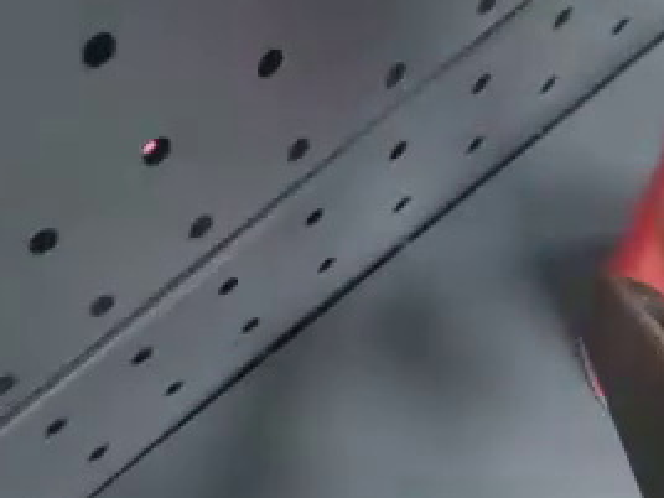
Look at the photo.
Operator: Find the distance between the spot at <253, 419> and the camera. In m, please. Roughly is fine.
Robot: 0.20 meters
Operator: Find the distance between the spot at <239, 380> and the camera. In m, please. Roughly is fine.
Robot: 0.21 meters
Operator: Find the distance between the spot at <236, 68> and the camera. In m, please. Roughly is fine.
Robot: 0.14 meters
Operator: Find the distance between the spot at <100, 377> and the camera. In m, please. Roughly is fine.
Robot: 0.17 meters
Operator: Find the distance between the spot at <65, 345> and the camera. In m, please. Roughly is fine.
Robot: 0.15 meters
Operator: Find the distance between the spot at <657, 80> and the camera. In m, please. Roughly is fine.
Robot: 0.24 meters
